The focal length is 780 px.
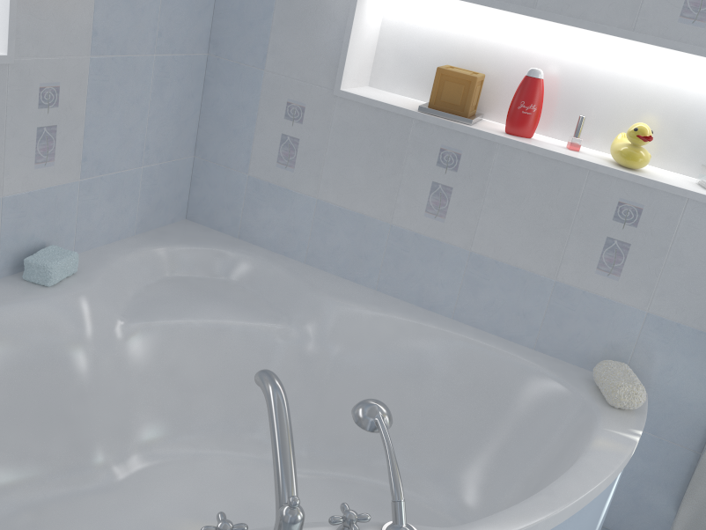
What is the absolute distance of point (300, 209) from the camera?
2436mm

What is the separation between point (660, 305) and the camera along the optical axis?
2033mm

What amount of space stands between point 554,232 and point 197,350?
1033 millimetres

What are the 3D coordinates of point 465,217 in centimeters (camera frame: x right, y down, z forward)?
(32, -13, 221)

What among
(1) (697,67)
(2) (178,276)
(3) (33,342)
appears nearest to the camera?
(3) (33,342)

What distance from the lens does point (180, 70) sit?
7.70 feet

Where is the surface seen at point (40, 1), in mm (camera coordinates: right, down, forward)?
(-718, -607, 1807)

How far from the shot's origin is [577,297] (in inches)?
83.6

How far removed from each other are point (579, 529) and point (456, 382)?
0.59 meters

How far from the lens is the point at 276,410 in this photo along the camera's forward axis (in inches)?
53.2

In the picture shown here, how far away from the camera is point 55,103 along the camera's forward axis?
195cm

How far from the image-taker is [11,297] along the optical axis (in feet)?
6.28

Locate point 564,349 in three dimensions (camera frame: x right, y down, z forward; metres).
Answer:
(0.59, 0.24, 2.18)

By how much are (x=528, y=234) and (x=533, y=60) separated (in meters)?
0.50

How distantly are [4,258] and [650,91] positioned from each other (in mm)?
1742

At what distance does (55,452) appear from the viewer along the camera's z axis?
1945mm

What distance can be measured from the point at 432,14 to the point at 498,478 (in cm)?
134

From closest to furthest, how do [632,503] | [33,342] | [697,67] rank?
[33,342]
[697,67]
[632,503]

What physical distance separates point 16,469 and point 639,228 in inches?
65.0

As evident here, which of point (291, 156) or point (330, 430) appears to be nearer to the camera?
point (330, 430)

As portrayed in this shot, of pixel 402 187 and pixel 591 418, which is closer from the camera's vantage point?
pixel 591 418

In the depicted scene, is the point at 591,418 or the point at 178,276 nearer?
the point at 591,418

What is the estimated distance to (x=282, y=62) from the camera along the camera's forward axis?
7.65 ft
